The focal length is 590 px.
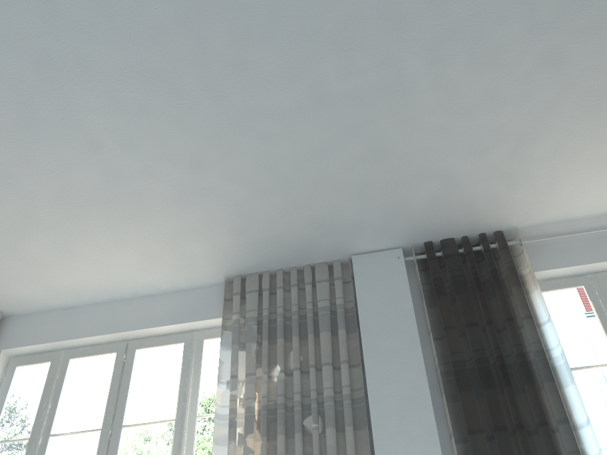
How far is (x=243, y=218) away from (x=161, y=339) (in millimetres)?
1206

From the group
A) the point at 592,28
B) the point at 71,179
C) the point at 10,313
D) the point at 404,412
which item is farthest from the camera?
the point at 10,313

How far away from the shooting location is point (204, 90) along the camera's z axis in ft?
10.8

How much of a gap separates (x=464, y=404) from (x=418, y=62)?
77.8 inches

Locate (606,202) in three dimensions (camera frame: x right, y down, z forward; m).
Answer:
(2.10, -0.17, 4.07)

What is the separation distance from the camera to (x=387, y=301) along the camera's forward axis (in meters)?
4.04

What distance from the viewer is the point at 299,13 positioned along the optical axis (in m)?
2.98

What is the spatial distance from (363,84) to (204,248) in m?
1.72

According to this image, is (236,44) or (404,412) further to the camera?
(404,412)

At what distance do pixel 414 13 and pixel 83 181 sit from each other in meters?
2.25

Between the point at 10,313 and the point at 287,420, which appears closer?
the point at 287,420

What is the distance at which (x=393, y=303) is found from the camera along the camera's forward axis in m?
4.03

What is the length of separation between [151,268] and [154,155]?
1.12 m

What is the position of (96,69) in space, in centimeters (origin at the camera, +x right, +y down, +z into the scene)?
(-110, -84, 317)

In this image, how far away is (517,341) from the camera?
11.9ft

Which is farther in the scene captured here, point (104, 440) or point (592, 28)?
point (104, 440)

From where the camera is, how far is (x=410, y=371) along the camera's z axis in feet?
12.0

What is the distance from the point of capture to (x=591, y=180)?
3.91 metres

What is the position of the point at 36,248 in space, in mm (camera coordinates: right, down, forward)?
(-1891, 149, 4210)

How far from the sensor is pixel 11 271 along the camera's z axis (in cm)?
439

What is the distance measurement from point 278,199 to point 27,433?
2434mm

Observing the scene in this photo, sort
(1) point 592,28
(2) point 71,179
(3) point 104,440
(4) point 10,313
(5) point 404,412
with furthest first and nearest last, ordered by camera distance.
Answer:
(4) point 10,313, (3) point 104,440, (2) point 71,179, (5) point 404,412, (1) point 592,28

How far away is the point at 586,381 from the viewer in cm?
363
